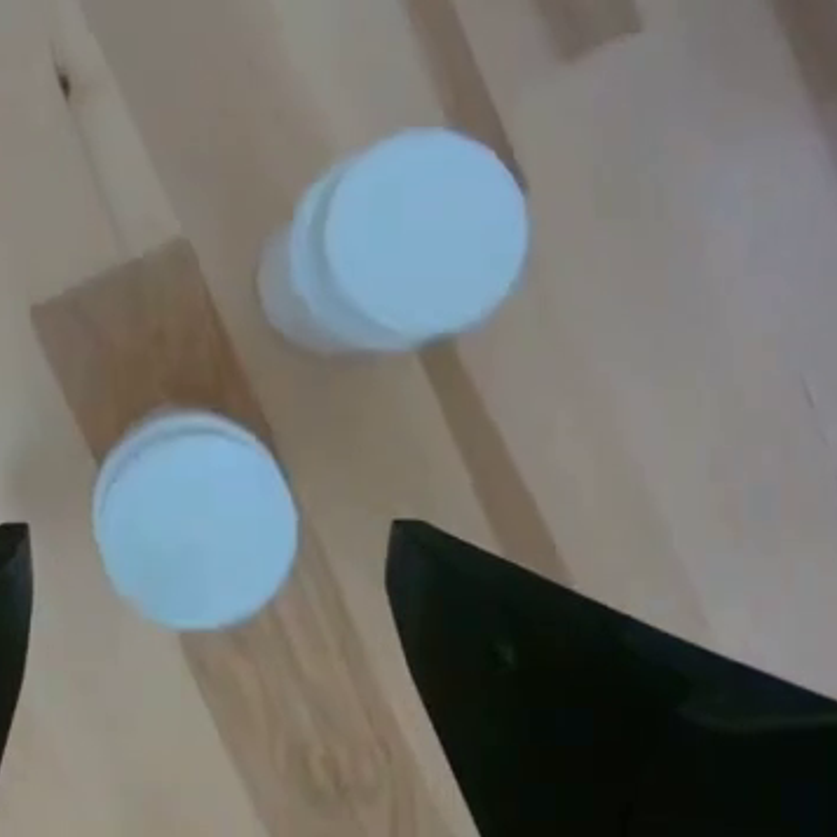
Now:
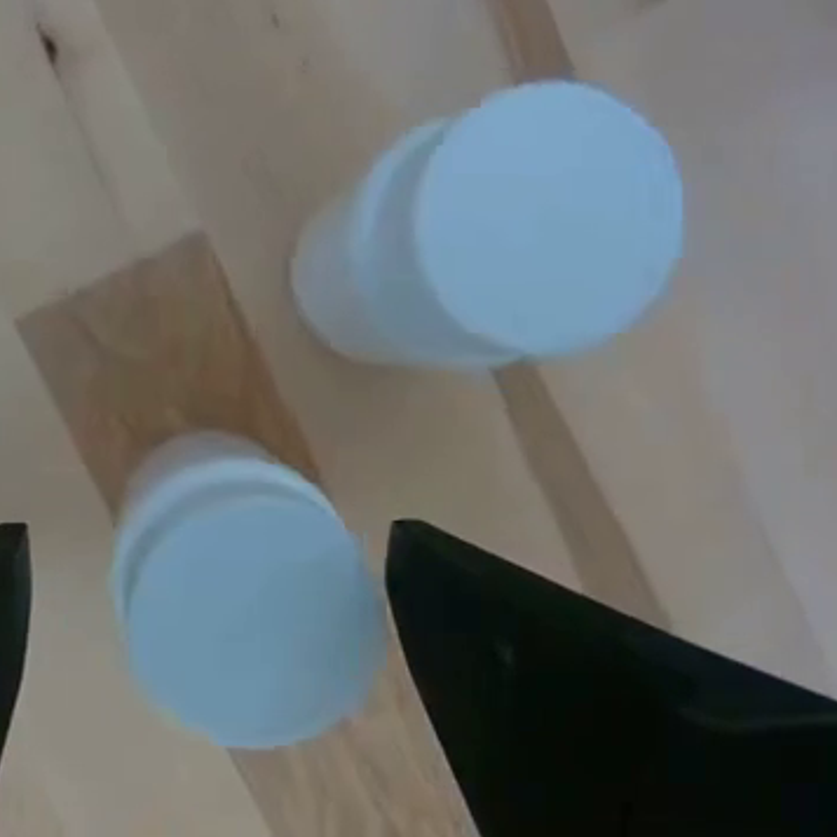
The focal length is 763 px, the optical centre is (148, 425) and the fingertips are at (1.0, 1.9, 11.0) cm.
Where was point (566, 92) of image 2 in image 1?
[439, 140]
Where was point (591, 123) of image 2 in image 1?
[457, 164]
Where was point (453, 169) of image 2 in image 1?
[358, 198]
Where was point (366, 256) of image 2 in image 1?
[301, 261]
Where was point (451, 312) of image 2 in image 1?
[363, 306]
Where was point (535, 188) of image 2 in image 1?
[417, 213]
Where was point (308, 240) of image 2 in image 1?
[268, 249]
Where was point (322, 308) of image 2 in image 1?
[278, 303]
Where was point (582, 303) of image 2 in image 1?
[452, 295]
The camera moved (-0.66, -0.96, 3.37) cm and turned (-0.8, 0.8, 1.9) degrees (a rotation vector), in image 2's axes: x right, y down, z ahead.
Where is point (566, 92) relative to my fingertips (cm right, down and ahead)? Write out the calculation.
In image 1: (439, 140)
Lens distortion: small
With the camera's turn undone = (439, 140) rotated by (0.8, -0.8, -1.9) degrees = (419, 120)
Disparity in x = 419 − 566 = -147 px
Pixels from centre = 419 − 148 = 271 px
Depth = (focal length × move right − pixels from centre × move ahead) / disparity = (763 × (-0.66) − 271 × 3.37) / (-147) = (-503.58 − 913.27) / (-147) = -1416.85 / (-147) = 9.6 cm
Right of the camera = (x − centre x) × depth / focal length = (566 − 148) × 9.6 / 763 = 5.3 cm
Down from the camera = (y − centre y) × depth / focal length = (92 − 425) × 9.6 / 763 = -4.2 cm
Offset = (right, down, depth) − fingertips = (5.3, -4.2, 9.6) − (1.0, 1.9, 11.0) = (4.3, -6.1, -1.4) cm
Between the fingers? no
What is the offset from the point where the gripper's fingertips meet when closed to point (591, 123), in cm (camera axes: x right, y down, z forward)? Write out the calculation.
In image 1: (457, 164)
Lens distortion: small
With the camera's turn undone = (457, 164) rotated by (0.8, -0.8, -1.9) degrees = (437, 144)
Disparity in x = 437 − 591 = -154 px
Pixels from centre = 437 − 148 = 289 px
Depth = (focal length × move right − pixels from centre × move ahead) / disparity = (763 × (-0.66) − 289 × 3.37) / (-154) = (-503.58 − 973.93) / (-154) = -1477.51 / (-154) = 9.6 cm
Right of the camera ≈ 5.7 cm
Down from the camera ≈ -3.9 cm
Offset = (right, down, depth) − fingertips = (5.7, -3.9, 9.6) − (1.0, 1.9, 11.0) = (4.7, -5.8, -1.4) cm
Between the fingers? no
